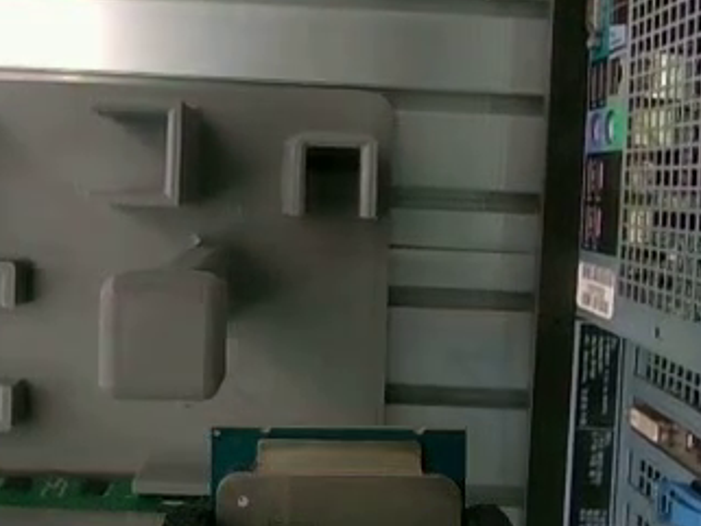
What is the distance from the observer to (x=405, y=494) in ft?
0.484

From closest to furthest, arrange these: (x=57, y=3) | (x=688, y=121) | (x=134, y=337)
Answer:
(x=134, y=337) < (x=688, y=121) < (x=57, y=3)

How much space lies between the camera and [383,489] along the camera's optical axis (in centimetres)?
14.7

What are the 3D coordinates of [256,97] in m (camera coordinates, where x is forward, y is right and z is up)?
(0.337, -0.037, 0.066)

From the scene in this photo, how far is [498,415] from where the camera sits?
36.1cm

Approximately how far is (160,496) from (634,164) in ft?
0.679

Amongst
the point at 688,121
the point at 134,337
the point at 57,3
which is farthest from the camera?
the point at 57,3

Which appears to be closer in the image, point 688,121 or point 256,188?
point 688,121

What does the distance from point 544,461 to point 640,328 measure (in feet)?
0.285

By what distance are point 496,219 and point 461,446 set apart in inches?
7.96

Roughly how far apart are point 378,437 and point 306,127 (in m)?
0.198

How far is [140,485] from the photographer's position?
1.063 ft

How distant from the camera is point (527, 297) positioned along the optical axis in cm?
35.7

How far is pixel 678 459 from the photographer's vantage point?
0.297 metres

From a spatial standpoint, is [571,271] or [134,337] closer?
[134,337]

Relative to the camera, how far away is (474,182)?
35.1cm

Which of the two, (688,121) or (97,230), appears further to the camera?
(97,230)

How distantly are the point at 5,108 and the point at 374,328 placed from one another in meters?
0.170

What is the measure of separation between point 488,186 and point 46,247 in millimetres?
178

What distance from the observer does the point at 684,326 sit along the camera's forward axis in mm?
249

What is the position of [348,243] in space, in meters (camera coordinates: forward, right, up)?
(0.345, -0.001, 0.008)

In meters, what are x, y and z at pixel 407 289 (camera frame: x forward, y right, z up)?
(0.353, 0.023, -0.010)

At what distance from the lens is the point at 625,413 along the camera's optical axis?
0.340m
